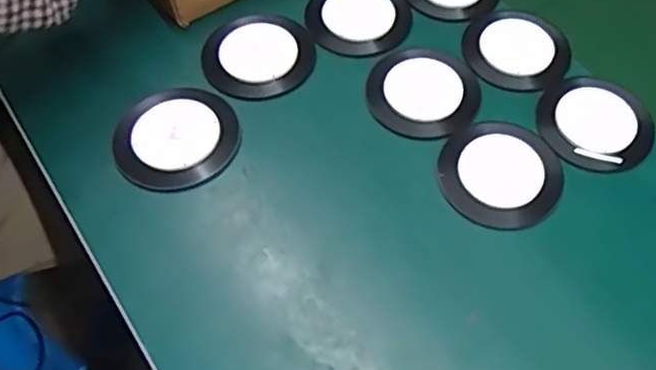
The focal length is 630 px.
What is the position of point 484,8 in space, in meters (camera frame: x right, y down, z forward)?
(0.158, -0.178, 0.619)

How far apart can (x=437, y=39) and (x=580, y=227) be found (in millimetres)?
226

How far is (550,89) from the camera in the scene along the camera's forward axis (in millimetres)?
545

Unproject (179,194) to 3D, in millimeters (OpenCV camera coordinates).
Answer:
(-116, 7, 519)

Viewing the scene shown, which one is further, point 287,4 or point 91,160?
point 287,4

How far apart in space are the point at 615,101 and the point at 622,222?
11.4cm

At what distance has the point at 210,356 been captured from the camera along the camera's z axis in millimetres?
454

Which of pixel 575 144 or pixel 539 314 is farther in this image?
pixel 575 144

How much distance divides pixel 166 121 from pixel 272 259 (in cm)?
15.2

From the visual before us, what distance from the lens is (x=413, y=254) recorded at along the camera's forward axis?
1.556 ft

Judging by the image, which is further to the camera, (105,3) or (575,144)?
(105,3)

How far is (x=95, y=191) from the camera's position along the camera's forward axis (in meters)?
0.516

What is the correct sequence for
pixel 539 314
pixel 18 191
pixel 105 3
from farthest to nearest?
pixel 18 191 > pixel 105 3 > pixel 539 314

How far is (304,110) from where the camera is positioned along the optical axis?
55.1 centimetres

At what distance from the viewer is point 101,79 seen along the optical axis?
22.56 inches

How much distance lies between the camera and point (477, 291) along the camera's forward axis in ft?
1.502

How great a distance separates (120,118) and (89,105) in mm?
29

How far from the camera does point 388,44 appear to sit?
59.4 centimetres

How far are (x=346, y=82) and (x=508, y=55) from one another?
6.12 inches

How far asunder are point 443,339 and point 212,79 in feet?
1.009

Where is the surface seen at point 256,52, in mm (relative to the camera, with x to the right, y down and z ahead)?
(-65, -122, 588)

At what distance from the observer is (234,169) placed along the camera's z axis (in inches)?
20.52

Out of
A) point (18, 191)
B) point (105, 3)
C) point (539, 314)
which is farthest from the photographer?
point (18, 191)
